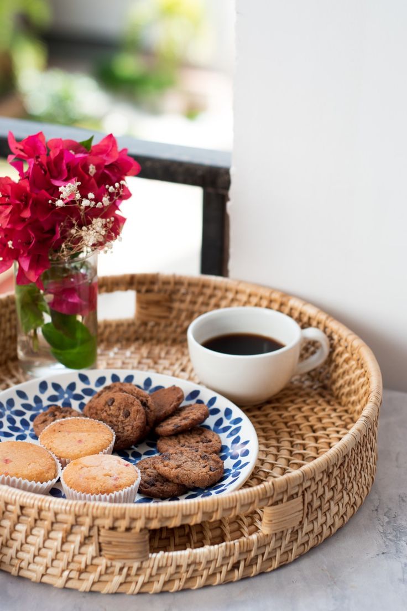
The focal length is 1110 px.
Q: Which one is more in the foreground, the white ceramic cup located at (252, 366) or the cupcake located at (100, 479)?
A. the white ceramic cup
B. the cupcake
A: B. the cupcake
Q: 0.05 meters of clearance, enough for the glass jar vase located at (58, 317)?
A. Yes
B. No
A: B. No
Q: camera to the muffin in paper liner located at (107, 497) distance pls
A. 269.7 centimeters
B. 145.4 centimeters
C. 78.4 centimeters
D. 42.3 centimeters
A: C. 78.4 centimeters
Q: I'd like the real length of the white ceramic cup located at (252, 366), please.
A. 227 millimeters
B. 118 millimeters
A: B. 118 millimeters
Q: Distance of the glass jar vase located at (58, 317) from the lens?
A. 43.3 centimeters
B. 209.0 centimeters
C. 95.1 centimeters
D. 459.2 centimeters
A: C. 95.1 centimeters
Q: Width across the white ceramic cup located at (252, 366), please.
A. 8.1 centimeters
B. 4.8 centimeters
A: A. 8.1 centimeters
